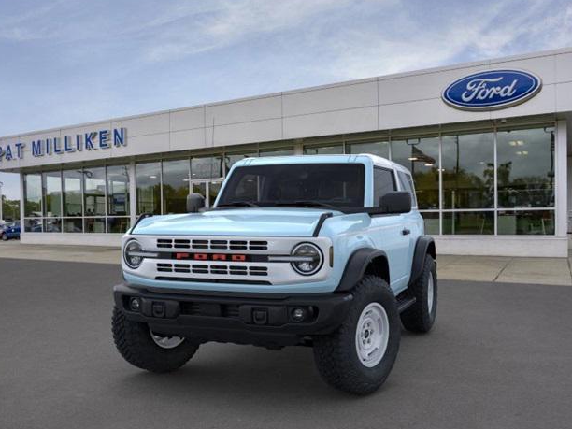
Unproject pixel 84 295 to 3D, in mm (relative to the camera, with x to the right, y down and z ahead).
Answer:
(-3501, 1413, 8974)

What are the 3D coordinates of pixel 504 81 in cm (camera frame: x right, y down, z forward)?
(580, -353, 1362)

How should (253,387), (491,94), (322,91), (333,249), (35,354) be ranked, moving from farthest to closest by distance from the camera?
(322,91), (491,94), (35,354), (253,387), (333,249)

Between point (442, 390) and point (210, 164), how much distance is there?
1689 centimetres

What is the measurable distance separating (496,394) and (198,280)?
2416mm

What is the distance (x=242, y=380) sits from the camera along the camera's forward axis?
4343mm

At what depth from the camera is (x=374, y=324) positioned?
4.06 meters

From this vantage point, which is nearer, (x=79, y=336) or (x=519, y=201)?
(x=79, y=336)

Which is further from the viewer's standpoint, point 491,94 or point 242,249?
point 491,94

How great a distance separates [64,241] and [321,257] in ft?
77.8

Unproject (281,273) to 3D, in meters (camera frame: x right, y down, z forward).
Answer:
(-0.03, 0.40, 3.50)

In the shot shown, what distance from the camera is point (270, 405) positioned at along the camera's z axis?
12.4 feet

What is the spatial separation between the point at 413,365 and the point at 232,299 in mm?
2058

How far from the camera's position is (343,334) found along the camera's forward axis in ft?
11.6

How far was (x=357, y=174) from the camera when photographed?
4916 millimetres

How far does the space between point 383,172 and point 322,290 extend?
7.17ft

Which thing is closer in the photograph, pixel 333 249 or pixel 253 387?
pixel 333 249

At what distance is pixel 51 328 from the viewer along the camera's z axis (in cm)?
646

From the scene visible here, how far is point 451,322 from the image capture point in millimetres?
6474

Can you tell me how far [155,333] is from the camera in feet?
13.1

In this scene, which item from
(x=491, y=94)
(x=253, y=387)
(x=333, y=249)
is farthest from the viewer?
(x=491, y=94)

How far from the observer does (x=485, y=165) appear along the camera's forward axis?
14944 mm

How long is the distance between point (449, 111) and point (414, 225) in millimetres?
9733
